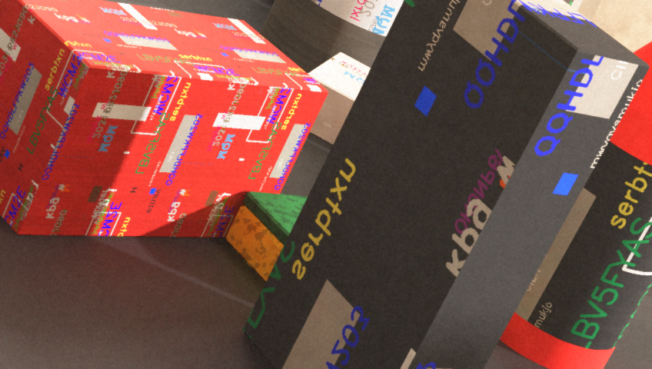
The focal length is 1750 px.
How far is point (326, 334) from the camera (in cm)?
64.5
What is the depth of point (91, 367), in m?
0.61
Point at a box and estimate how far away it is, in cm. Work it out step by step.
Location: (141, 119)
Endpoints: (161, 236), (164, 9)
Size in pixels = sqrt((164 - 161)^2 + (236 - 9)^2) = 227 px
Real size: about 9.6 cm
Distance from the camera = focal length * real size / size in pixels = 1750 * 9.6 / 227 = 74.0 cm
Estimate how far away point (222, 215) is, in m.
0.74
